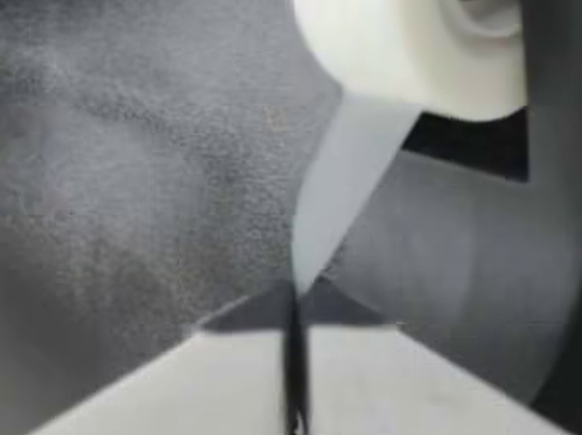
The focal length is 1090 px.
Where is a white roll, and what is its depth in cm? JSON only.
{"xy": [386, 24], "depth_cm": 14.7}
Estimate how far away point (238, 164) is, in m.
0.278
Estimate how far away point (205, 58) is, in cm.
27.3
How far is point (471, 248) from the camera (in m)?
0.185
